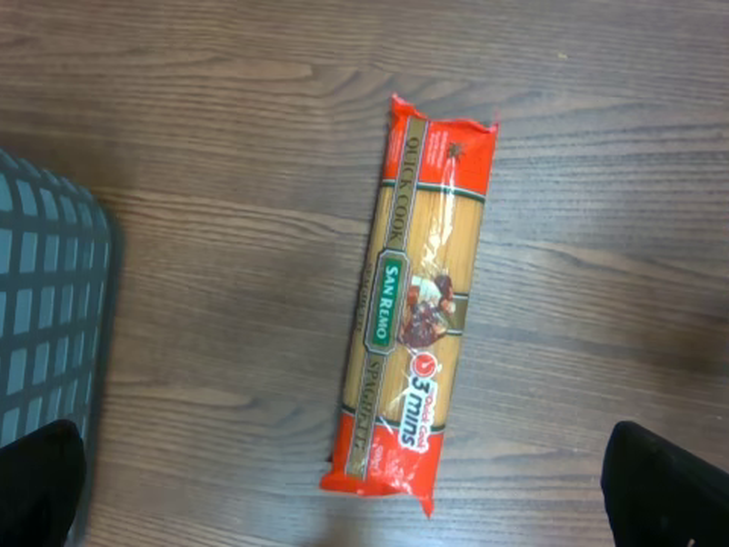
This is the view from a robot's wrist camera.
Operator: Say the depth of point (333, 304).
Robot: Approx. 16.3 in.
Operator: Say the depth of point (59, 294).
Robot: Approx. 12.4 in.
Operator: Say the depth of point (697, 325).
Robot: Approx. 15.7 in.
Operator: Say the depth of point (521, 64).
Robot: Approx. 15.9 in.
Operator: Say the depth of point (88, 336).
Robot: Approx. 14.3 in.
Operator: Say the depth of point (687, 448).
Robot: Approx. 15.8 in.
